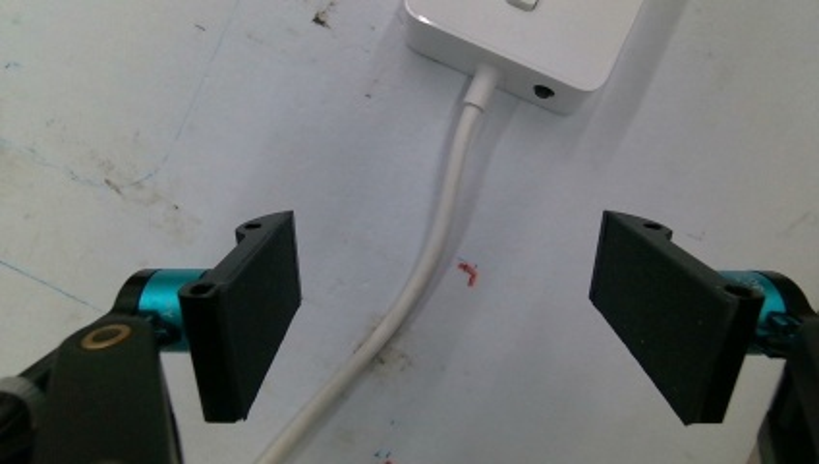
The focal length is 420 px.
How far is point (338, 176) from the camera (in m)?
0.19
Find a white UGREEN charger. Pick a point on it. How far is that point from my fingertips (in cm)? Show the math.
Where the fingertips would meet: at (447, 255), depth ≈ 11.2 cm
White UGREEN charger: at (549, 41), depth ≈ 16.3 cm
Ahead = object depth − fingertip depth = 16.3 − 11.2 = 5.1 cm
Right of the fingertips ≈ 4.5 cm
Down from the fingertips ≈ -8.1 cm
Total distance = √(ahead² + right² + down²) = √(5.1² + 4.5² + (-8.1)²) = 10.6 cm
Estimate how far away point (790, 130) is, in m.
0.18
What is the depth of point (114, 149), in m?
0.20
